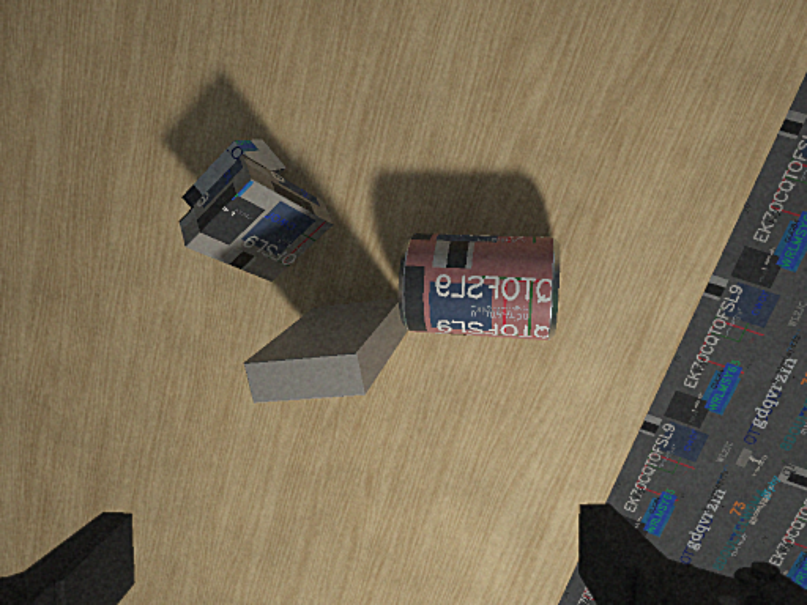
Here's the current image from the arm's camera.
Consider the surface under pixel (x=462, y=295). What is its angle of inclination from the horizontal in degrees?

3 degrees

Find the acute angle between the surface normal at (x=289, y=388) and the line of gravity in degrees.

0 degrees

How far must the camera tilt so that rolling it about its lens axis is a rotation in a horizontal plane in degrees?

20 degrees

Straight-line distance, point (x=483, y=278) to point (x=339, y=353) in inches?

4.3 inches

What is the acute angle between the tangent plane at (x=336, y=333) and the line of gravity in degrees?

0 degrees

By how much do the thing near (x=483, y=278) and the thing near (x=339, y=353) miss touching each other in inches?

0.4 inches

